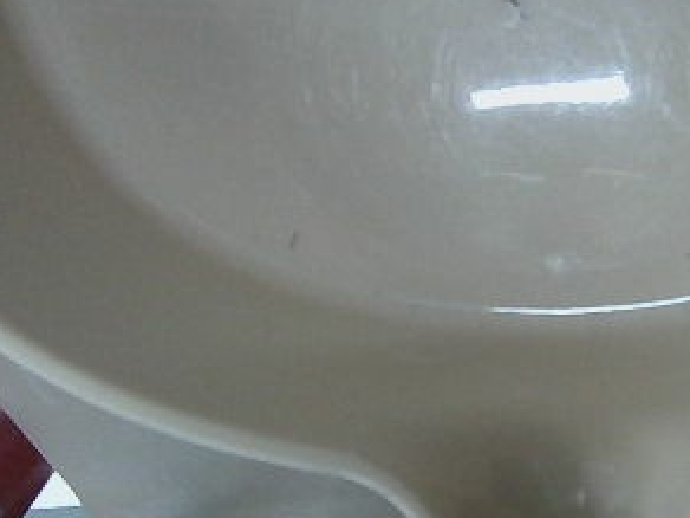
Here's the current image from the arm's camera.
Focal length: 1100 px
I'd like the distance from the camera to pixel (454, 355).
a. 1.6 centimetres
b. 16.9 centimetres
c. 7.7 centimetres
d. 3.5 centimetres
b. 16.9 centimetres
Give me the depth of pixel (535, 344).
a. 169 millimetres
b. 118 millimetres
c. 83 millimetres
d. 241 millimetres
a. 169 millimetres
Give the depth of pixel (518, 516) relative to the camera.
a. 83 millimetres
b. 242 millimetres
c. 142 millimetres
c. 142 millimetres
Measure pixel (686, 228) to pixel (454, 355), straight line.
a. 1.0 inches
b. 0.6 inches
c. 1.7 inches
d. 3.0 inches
c. 1.7 inches
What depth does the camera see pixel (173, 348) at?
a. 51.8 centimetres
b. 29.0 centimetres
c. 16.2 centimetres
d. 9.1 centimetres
c. 16.2 centimetres
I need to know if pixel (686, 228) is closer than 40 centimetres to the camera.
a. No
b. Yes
b. Yes
